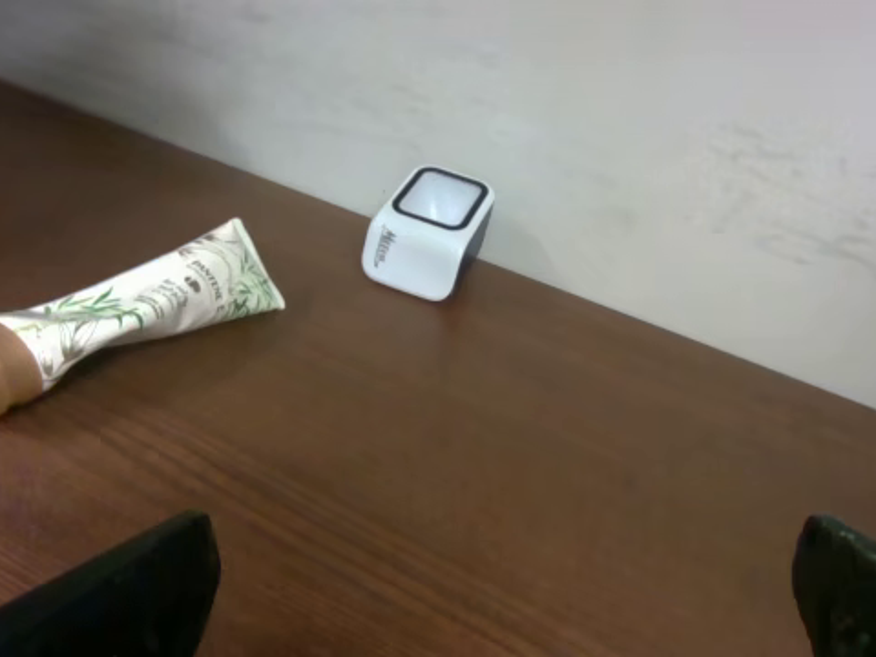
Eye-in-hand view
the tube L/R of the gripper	Left.
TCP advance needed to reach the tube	18.7 cm.
